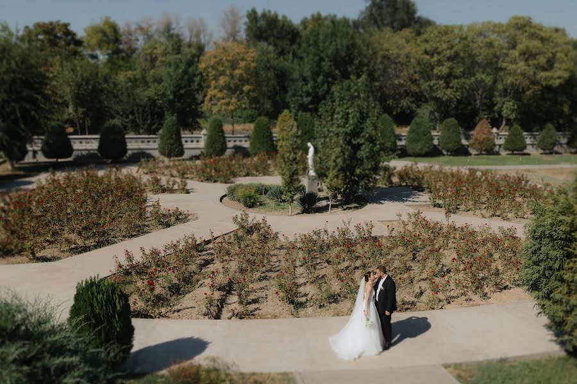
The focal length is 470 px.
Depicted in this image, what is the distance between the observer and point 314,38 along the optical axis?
39.0 meters

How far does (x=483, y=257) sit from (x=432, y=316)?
2882 mm

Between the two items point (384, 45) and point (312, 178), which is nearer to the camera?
point (312, 178)

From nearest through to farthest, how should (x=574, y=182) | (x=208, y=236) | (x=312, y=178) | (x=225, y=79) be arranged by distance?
1. (x=574, y=182)
2. (x=208, y=236)
3. (x=312, y=178)
4. (x=225, y=79)

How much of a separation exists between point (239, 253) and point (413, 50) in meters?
36.2

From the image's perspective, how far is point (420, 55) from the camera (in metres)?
40.5

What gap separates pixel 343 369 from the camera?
22.7 feet

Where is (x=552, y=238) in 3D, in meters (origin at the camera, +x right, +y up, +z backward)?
(4.25, -0.75, -7.64)

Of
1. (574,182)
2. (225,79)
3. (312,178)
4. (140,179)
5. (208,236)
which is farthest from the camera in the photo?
(225,79)

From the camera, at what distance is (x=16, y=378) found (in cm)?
506

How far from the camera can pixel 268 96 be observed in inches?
1850

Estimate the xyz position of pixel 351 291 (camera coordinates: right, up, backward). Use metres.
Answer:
(1.27, -2.01, -9.58)

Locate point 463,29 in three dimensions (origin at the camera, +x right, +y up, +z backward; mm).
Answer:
(15103, 14050, -41031)

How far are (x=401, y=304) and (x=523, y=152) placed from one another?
35.2 m

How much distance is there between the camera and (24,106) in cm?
2511

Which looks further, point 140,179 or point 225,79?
point 225,79

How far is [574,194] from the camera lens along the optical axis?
730 centimetres

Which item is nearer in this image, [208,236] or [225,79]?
[208,236]

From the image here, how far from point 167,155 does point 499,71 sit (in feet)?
101

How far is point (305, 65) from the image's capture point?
37.9 meters

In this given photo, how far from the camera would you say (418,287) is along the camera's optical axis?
10180 millimetres

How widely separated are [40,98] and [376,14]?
2075 inches

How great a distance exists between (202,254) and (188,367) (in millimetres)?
5511
